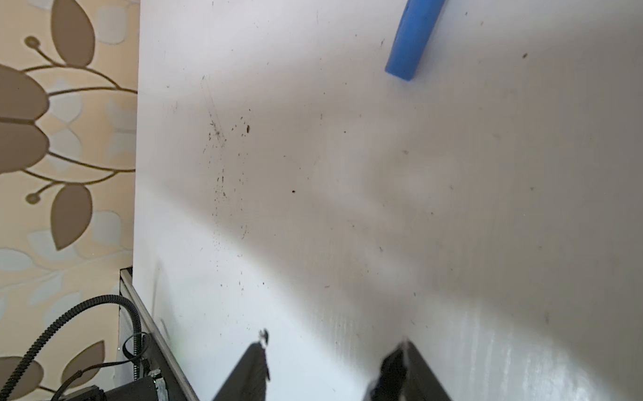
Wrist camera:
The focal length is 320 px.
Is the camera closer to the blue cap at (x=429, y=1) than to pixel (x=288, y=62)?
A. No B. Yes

B. Yes

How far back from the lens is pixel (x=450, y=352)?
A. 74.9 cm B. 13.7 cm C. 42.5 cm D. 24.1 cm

B. 13.7 cm

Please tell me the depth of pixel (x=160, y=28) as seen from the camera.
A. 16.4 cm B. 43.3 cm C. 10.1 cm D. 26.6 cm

B. 43.3 cm

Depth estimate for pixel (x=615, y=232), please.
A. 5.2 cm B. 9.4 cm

B. 9.4 cm

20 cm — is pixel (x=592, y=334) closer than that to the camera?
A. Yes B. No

A. Yes

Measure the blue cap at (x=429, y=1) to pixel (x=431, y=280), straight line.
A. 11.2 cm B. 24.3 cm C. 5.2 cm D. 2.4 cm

A. 11.2 cm

